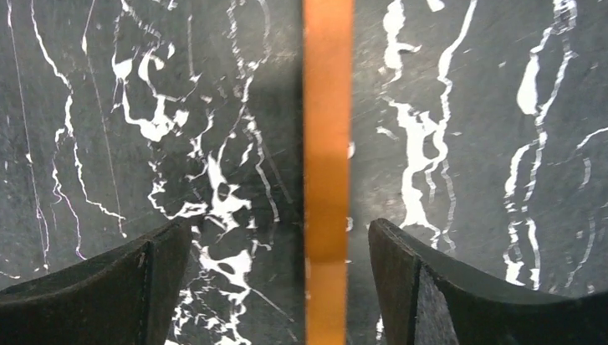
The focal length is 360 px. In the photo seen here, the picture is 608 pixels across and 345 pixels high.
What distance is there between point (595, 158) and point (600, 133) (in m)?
0.013

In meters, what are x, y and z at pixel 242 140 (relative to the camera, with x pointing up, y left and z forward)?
(0.016, 0.031, 0.179)

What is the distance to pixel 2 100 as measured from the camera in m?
0.169

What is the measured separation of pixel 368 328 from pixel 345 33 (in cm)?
15.8

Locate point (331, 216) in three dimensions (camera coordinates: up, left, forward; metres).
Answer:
(-0.021, -0.013, 0.173)

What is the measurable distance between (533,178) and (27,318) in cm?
21.3

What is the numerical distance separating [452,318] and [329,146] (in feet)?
0.344

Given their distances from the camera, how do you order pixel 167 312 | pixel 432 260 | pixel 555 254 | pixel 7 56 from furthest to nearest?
1. pixel 555 254
2. pixel 7 56
3. pixel 167 312
4. pixel 432 260

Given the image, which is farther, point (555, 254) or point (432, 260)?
point (555, 254)

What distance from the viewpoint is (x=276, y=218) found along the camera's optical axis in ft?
0.619

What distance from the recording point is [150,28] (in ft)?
0.541

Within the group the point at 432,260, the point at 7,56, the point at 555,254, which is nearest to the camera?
the point at 432,260

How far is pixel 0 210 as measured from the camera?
181 millimetres

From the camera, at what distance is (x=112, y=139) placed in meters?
0.176

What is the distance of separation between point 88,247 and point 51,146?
5.5cm

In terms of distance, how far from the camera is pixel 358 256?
0.642ft

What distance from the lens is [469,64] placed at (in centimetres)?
17.5

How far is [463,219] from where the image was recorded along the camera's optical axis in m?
0.193

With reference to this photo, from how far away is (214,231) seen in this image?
189 millimetres

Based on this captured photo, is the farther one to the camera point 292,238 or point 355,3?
point 292,238

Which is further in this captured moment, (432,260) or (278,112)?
(278,112)

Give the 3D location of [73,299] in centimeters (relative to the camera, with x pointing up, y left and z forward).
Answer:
(-2.5, 4.5, 6.8)

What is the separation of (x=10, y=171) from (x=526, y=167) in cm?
26.2
